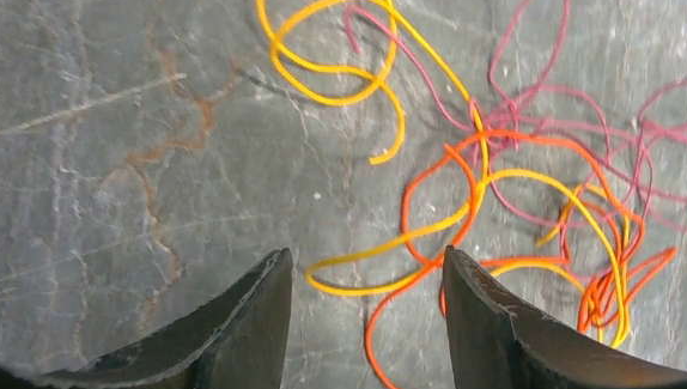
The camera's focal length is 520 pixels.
The spot at pixel column 168, row 225 is at a depth of 6.5 in.
From the viewpoint of this photo, the spot at pixel column 256, row 172 is 6.7 in away.
The z-distance from the camera to the spot at pixel column 353, row 334 is 7.6 in.
